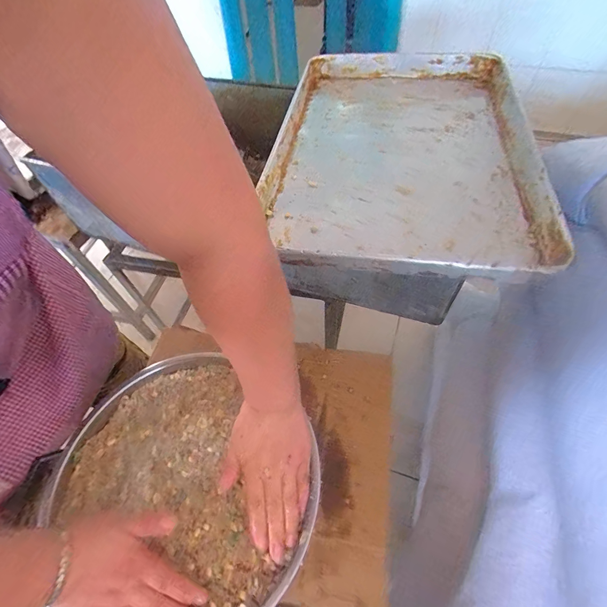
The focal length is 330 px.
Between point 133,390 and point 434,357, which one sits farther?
point 434,357

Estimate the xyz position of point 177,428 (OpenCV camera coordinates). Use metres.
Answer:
(-0.176, 0.174, 0.465)

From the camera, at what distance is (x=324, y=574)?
40.7 cm

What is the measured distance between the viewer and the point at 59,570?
1.023ft

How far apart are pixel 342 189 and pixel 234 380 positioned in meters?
0.35

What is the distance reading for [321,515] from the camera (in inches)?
17.36

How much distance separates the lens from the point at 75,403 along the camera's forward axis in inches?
20.32

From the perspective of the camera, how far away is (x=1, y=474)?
43.9 cm

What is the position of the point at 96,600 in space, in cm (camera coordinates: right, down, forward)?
(-20.6, 29.6, 33.2)

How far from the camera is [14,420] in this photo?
466 mm

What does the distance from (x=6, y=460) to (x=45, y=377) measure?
11.2cm

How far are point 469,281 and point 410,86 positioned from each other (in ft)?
1.59

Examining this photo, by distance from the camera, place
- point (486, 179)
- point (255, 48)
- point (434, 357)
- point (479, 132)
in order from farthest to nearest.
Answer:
point (255, 48) > point (434, 357) > point (479, 132) > point (486, 179)

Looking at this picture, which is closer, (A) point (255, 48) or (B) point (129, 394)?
(B) point (129, 394)

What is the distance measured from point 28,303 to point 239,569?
432 mm

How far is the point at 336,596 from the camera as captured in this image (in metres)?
0.40

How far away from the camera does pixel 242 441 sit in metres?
0.39

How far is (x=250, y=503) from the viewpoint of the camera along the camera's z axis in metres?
0.38

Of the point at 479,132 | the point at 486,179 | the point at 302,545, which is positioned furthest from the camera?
the point at 479,132

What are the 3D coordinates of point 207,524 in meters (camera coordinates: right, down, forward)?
(-0.115, 0.264, 0.397)

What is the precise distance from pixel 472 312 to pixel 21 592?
0.84 metres

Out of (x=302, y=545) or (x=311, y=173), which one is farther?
(x=311, y=173)

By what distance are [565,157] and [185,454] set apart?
2.445 feet
